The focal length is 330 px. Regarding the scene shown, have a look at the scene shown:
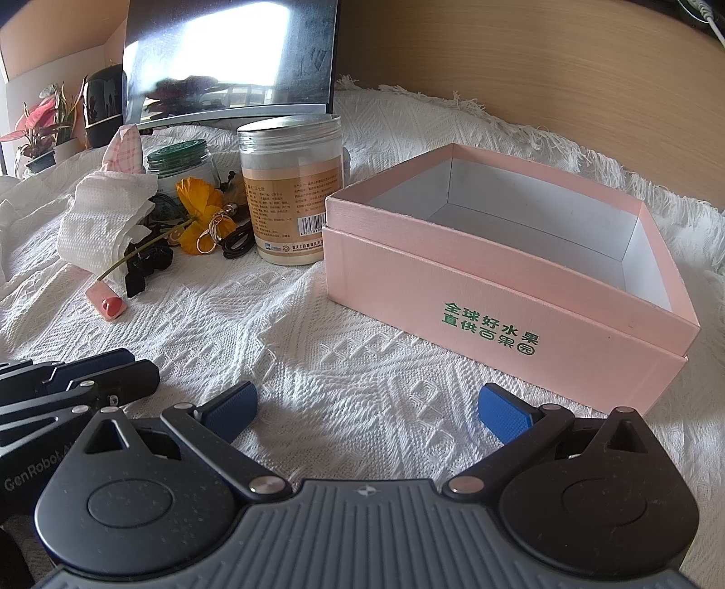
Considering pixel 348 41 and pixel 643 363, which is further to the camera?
pixel 348 41

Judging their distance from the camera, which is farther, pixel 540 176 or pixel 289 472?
pixel 540 176

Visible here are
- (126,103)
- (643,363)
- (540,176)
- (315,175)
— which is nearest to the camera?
(643,363)

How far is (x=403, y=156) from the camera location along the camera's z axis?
0.372 m

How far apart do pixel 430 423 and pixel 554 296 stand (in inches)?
3.06

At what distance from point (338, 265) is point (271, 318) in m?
0.049

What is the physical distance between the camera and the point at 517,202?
0.293m

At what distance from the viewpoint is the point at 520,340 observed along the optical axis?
5.93 inches

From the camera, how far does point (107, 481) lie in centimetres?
4.5

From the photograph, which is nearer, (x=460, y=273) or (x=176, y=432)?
(x=176, y=432)

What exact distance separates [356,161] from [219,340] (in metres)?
0.289

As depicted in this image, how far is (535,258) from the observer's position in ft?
0.422

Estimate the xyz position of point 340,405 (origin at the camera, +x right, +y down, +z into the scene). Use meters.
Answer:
(-0.012, 0.045, 0.149)

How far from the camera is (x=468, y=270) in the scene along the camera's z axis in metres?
0.149

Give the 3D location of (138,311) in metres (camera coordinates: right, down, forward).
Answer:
(-0.166, 0.004, 0.206)

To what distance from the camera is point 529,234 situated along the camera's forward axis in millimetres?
290

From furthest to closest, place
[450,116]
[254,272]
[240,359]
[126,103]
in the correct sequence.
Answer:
[126,103]
[450,116]
[254,272]
[240,359]

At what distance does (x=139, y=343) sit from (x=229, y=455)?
164 millimetres

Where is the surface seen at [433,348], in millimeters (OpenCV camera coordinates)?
(36, 23, 183)

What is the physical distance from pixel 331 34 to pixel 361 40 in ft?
0.482

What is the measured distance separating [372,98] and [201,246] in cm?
29.0

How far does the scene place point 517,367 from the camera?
160 mm

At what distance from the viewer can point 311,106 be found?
0.344m
